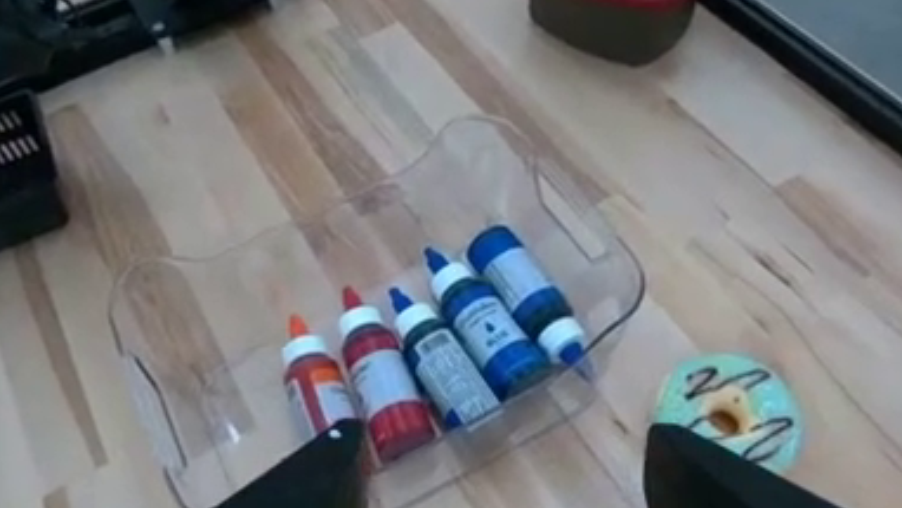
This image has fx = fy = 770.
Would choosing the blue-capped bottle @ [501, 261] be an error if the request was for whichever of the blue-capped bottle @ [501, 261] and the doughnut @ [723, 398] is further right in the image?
Yes

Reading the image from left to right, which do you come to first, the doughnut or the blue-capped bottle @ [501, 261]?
The blue-capped bottle

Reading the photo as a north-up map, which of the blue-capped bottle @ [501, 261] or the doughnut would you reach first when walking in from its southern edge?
The doughnut

